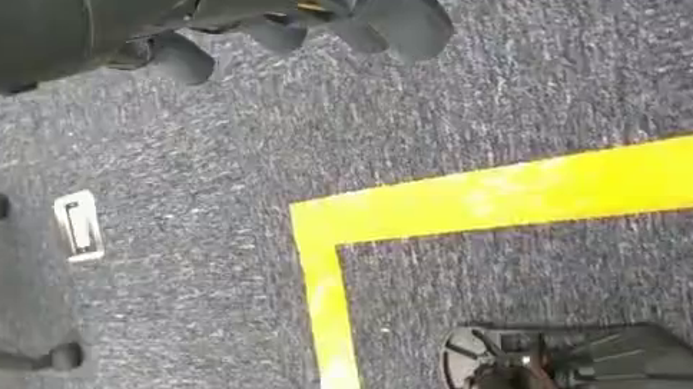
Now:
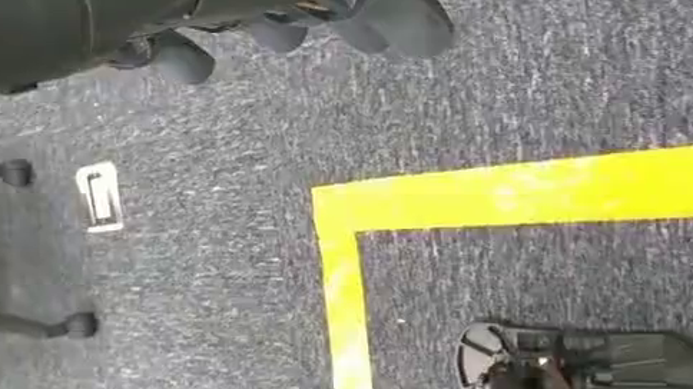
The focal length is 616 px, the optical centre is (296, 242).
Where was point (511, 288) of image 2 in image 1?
[491, 290]
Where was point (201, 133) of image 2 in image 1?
[177, 157]
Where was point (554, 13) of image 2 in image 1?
[515, 22]
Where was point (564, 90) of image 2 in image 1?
[529, 95]
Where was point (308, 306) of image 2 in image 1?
[293, 322]
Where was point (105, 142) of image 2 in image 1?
[81, 171]
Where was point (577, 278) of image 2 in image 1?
[554, 276]
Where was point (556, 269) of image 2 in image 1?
[533, 269]
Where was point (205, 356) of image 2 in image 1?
[193, 379]
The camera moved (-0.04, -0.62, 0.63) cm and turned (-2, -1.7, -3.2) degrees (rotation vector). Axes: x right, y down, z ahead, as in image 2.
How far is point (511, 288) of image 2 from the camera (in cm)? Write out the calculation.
Match in image 1: (491, 290)
Lens distortion: small
Corrected for the turn = (491, 290) rotated by (2, 1.7, 3.2) degrees = (508, 280)
Parallax in y = 280 − 288 = -8 px, too small to triangulate
Estimated depth ≈ 58.7 cm
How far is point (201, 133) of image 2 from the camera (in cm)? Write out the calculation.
Match in image 1: (177, 157)
Lens distortion: small
Corrected for the turn = (177, 157) rotated by (2, 1.7, 3.2) degrees = (201, 129)
Parallax in y = 129 − 133 = -4 px, too small to triangulate
Estimated depth ≈ 81.5 cm
